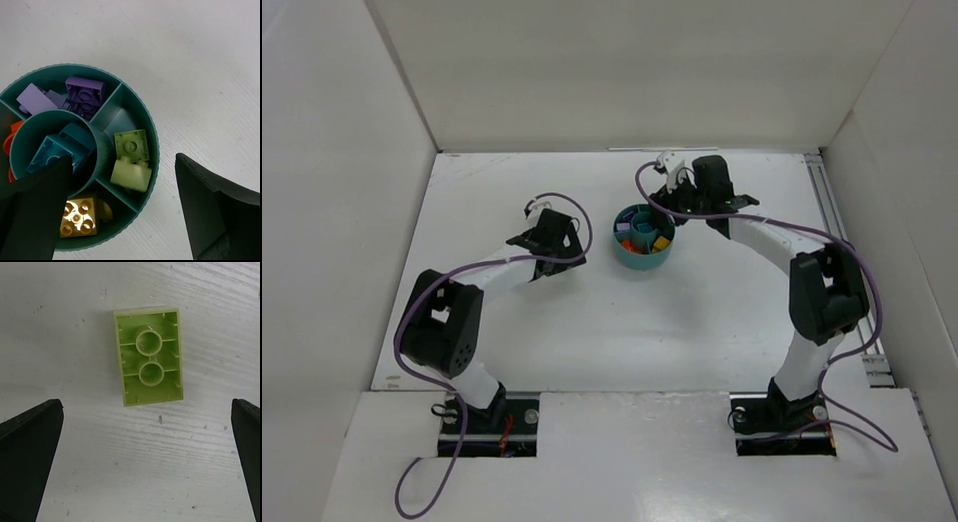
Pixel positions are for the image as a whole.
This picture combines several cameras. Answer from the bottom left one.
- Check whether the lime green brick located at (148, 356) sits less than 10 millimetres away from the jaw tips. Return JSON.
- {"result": false}
